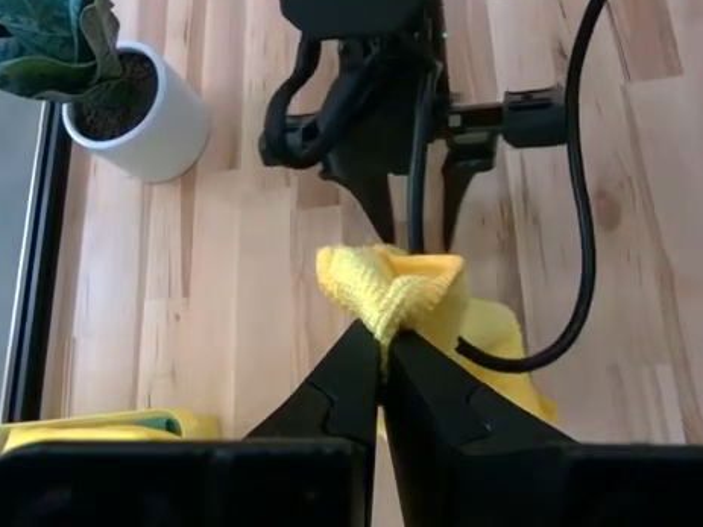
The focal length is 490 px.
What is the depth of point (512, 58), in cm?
40.4
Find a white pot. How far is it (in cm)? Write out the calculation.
Pixel: (154, 151)
Opposite edges: (107, 159), (180, 76)
Size in the image = sqrt((180 - 107)**2 + (159 - 76)**2) = 111 px
Physical size ~ 9.3 cm
Distance from the camera = focal length * physical size / size in the image = 490 * 9.3 / 111 = 41.1 cm
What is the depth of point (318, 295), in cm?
39.7
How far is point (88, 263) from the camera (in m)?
0.454
